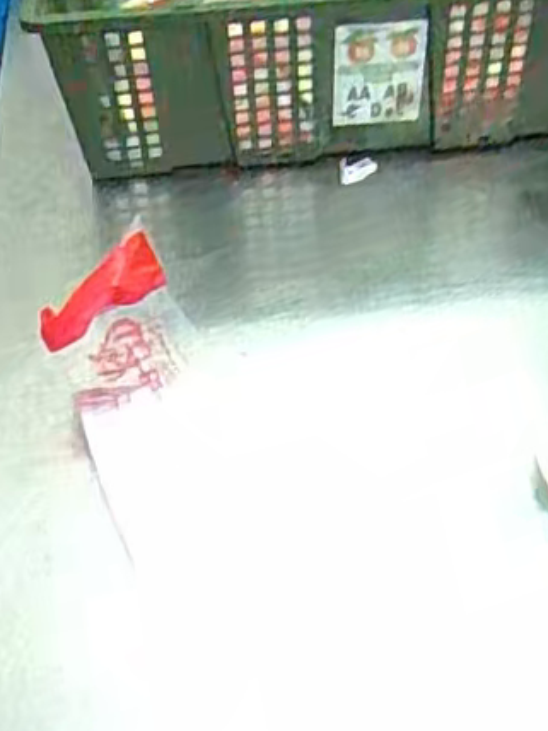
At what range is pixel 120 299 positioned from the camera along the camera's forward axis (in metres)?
0.68

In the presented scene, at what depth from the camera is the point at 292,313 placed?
37.20 inches

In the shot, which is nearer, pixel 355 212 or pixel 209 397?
pixel 209 397

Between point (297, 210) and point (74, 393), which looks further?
point (297, 210)

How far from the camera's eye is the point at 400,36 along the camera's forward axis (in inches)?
30.90

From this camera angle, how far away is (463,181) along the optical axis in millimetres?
875

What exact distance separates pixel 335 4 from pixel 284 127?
12.8cm

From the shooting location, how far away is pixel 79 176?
0.90 m

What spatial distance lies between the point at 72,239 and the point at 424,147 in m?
0.34

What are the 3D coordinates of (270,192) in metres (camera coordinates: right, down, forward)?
(-0.003, -0.157, 0.895)

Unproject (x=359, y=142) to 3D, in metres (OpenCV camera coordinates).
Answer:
(0.075, -0.195, 0.862)

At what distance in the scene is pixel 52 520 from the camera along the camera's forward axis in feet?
2.30

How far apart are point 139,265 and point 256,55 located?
229mm

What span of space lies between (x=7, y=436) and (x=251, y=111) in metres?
0.34

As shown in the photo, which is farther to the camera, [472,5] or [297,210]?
[297,210]

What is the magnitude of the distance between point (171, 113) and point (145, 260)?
0.22 metres

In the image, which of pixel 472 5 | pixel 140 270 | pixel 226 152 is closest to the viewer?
pixel 140 270

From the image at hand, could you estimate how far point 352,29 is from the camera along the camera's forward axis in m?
0.78

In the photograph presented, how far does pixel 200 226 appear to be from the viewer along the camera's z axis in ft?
3.00

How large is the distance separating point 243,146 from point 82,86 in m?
0.15

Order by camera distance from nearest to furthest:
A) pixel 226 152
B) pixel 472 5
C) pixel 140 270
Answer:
pixel 140 270 < pixel 472 5 < pixel 226 152

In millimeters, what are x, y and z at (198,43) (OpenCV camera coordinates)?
(-60, -255, 777)

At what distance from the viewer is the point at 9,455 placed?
717 millimetres
